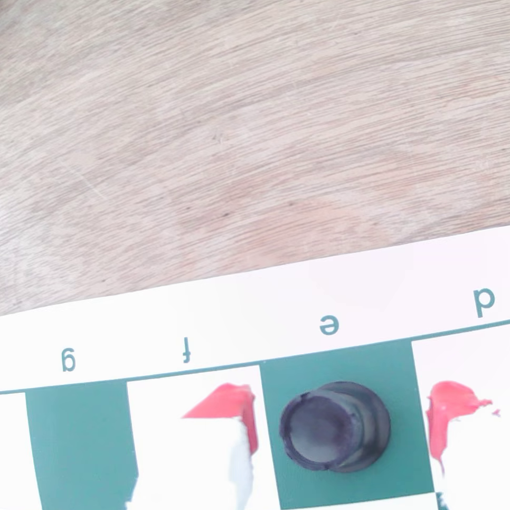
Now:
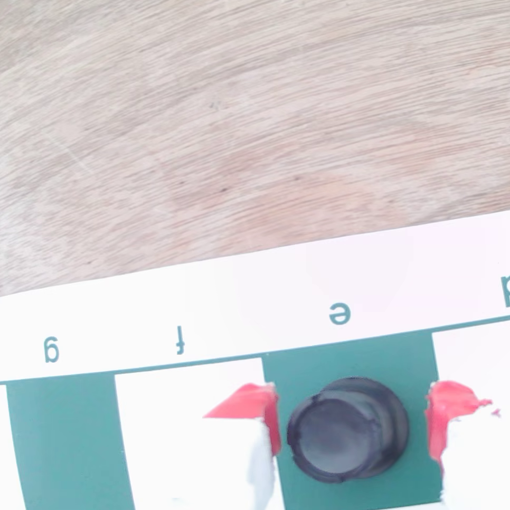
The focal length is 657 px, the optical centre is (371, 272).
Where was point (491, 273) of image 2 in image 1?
[464, 286]
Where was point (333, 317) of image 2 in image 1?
[323, 328]
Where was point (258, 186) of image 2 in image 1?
[256, 211]
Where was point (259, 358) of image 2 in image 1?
[257, 365]
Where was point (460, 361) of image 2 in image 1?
[439, 365]
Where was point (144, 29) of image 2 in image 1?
[150, 66]
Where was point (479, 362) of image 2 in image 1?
[455, 367]
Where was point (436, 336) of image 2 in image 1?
[415, 344]
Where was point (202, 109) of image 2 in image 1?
[205, 141]
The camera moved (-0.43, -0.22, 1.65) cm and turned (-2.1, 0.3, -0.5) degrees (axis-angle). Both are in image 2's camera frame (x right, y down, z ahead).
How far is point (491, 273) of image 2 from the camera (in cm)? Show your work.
In image 1: (464, 286)
Lens distortion: small
With the camera's turn undone = (464, 286) rotated by (2.1, -0.3, 0.5) degrees = (460, 263)
Parallax in x = 460 - 491 = -31 px
Pixels from centre = 460 - 371 = 89 px
Depth = (focal length × move right - pixels from centre × move ahead) / parallax = (657 × (-0.43) - 89 × 1.65) / (-31) = (-282.51 - 146.85) / (-31) = -429.36 / (-31) = 13.9 cm
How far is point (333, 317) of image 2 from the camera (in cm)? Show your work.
In image 1: (323, 328)
Lens distortion: small
With the camera's turn undone = (323, 328) rotated by (2.1, -0.3, 0.5) degrees = (319, 303)
Parallax in x = 319 - 333 = -14 px
Pixels from centre = 319 - 371 = -52 px
Depth = (focal length × move right - pixels from centre × move ahead) / parallax = (657 × (-0.43) - (-52) × 1.65) / (-14) = (-282.51 - (-85.8)) / (-14) = -196.71 / (-14) = 14.1 cm
